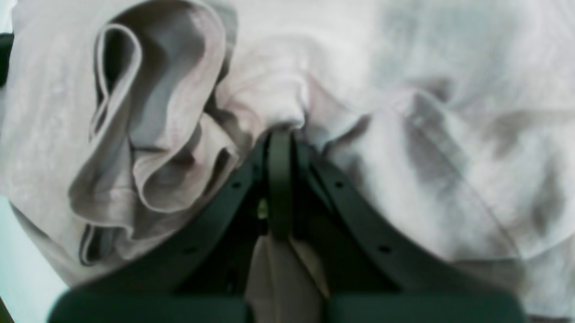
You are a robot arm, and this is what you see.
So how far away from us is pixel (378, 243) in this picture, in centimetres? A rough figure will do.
6 centimetres
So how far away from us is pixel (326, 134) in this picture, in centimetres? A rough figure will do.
12 centimetres
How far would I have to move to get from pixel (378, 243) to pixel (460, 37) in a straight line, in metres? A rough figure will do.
0.11 metres
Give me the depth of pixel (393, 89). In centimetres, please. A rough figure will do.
12 centimetres
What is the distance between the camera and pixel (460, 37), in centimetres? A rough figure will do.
11 centimetres
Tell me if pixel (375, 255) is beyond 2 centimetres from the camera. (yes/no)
yes
